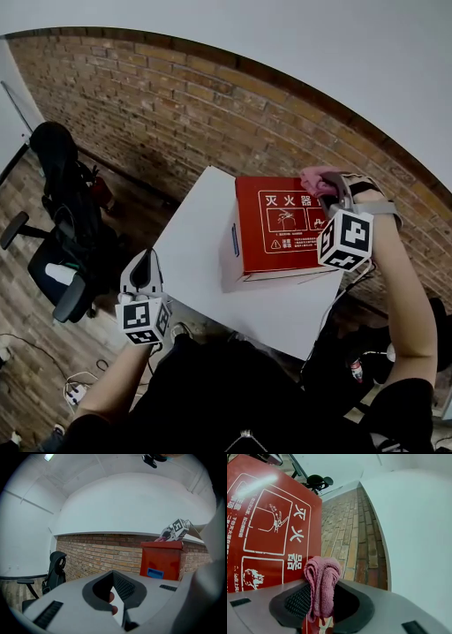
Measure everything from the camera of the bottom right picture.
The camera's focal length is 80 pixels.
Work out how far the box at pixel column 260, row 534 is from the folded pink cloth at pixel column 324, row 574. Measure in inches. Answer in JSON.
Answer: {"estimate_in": 3.5}
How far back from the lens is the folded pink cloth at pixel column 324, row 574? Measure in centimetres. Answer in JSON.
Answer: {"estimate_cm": 8.8}
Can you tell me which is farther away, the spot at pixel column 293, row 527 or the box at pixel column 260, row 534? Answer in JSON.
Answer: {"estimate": "spot at pixel column 293, row 527"}
